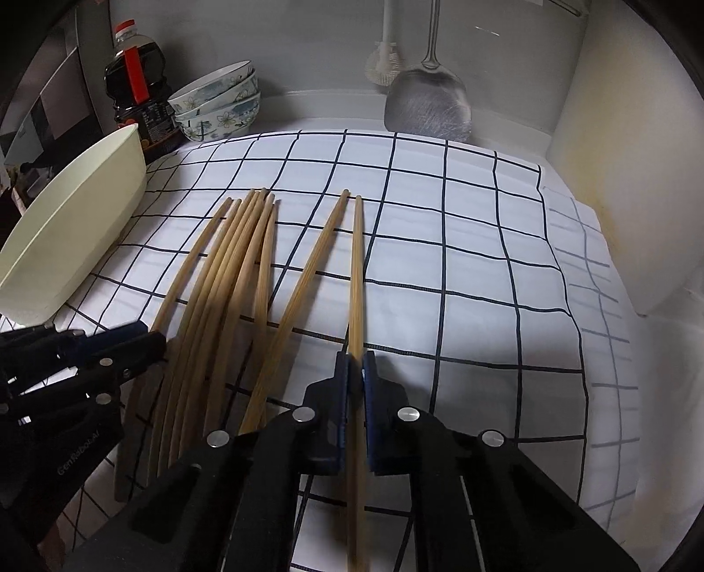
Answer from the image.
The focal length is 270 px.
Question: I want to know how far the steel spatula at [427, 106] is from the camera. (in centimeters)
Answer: ~20.7 cm

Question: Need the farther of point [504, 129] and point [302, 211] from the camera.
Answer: point [504, 129]

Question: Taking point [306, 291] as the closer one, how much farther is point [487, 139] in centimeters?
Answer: ~13.8 cm

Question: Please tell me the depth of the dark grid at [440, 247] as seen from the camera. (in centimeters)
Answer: ~16.5 cm

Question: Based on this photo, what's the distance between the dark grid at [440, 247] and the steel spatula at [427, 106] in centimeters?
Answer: ~16.1 cm

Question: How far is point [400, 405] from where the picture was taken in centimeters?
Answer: ~8.7 cm

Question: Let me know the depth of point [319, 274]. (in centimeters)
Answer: ~15.5 cm

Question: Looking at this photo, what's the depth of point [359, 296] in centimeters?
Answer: ~14.4 cm

